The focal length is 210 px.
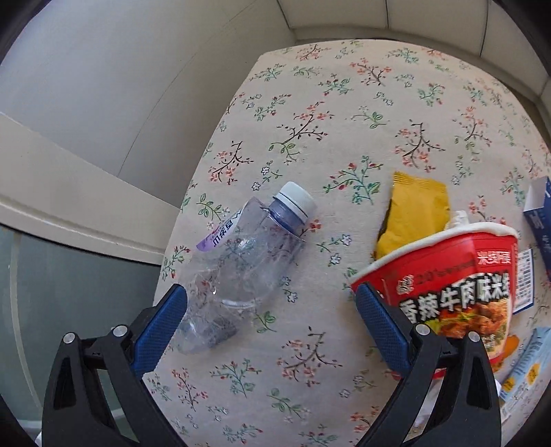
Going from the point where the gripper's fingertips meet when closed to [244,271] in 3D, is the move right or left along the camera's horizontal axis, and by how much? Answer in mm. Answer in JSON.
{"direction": "left", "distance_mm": 26}

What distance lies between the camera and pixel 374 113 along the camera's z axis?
0.583 feet

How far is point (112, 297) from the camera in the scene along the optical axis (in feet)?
0.66

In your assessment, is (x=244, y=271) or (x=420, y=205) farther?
(x=244, y=271)

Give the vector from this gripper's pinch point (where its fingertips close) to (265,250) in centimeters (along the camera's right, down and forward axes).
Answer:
(-0.6, -1.7, 4.9)

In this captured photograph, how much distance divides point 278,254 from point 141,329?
0.13m

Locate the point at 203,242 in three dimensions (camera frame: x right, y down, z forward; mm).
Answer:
(-57, 13, 172)

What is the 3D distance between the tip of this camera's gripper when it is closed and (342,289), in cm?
6.4

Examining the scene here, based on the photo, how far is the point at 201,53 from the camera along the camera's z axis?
1.053 ft

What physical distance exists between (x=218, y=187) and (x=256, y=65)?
0.23 m

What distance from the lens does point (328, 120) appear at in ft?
0.64

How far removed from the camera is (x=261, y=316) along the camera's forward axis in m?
0.17

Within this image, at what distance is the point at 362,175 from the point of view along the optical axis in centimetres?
17.3

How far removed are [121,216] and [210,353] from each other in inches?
6.80

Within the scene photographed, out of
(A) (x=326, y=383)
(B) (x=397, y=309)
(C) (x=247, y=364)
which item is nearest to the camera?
(B) (x=397, y=309)

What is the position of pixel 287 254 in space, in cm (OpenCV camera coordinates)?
(1.3, 2.3, 18.1)

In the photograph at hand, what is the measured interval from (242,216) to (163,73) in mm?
339

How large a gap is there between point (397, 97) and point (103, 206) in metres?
0.33

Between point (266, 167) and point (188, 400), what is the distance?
0.29 metres

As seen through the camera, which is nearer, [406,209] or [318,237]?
[406,209]

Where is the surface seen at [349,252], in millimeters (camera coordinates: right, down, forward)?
(63, 20, 164)

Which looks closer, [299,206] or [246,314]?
[299,206]

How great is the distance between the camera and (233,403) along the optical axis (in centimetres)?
16.1

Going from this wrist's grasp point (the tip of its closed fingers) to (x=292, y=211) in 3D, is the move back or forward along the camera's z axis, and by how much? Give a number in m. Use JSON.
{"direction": "forward", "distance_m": 0.023}

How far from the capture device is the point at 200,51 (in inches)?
12.55

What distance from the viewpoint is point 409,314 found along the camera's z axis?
0.310 ft

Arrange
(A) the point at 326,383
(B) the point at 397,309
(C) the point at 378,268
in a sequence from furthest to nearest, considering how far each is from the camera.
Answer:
(A) the point at 326,383, (C) the point at 378,268, (B) the point at 397,309
